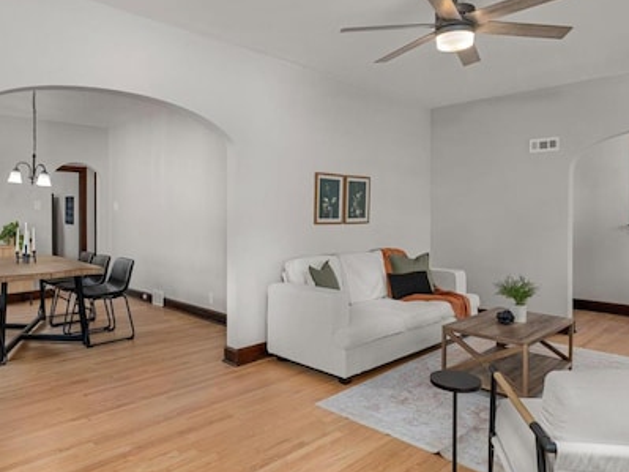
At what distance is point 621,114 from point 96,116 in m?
6.96

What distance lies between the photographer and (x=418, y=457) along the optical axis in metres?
2.84

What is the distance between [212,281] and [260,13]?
11.6 feet

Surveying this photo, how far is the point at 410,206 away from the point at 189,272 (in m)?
3.12

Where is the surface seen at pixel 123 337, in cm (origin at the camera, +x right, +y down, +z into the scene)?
(-211, 111, 536)

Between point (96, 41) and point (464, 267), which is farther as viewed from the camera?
point (464, 267)

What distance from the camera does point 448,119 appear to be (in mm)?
6595

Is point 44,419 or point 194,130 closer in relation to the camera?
point 44,419

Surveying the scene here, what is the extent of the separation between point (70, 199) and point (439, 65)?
25.2ft

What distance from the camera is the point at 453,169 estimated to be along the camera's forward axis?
660 centimetres

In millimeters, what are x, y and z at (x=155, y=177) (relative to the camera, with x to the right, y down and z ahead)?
(-2377, -880, 7154)

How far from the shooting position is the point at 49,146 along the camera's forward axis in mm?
7600

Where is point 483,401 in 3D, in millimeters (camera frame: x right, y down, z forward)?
(1250, 1221, 3615)

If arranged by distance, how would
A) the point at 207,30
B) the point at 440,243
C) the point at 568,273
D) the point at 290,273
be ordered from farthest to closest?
the point at 440,243
the point at 568,273
the point at 290,273
the point at 207,30

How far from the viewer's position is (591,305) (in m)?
6.92

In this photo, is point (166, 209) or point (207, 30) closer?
point (207, 30)

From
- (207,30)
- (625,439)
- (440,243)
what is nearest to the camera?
(625,439)

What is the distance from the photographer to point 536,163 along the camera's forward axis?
5.81 meters

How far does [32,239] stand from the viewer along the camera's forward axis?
5643 millimetres

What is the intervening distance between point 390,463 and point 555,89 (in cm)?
478

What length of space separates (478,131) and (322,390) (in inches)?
163

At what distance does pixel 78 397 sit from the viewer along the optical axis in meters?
3.69

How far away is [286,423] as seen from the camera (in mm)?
3260
